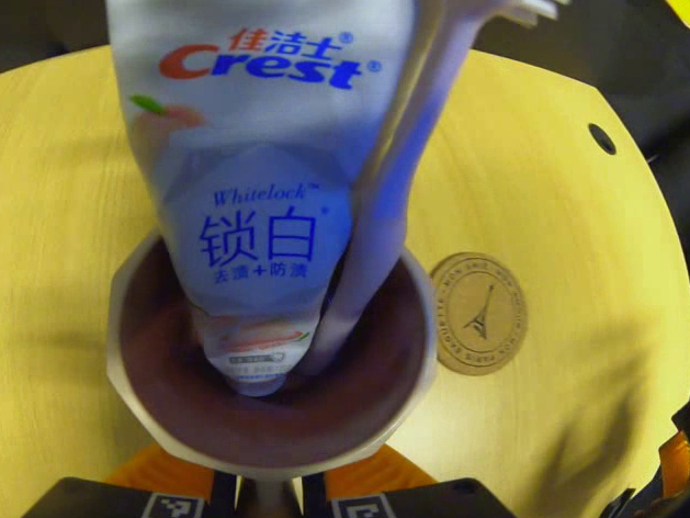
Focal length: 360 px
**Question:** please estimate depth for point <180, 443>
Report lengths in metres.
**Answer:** 0.065

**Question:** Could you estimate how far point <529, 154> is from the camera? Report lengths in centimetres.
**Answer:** 28.1

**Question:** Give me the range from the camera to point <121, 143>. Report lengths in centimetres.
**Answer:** 19.8

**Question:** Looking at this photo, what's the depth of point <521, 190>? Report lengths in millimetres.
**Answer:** 265

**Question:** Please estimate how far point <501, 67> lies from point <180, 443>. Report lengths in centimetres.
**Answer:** 45.7

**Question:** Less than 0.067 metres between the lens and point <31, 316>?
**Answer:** No

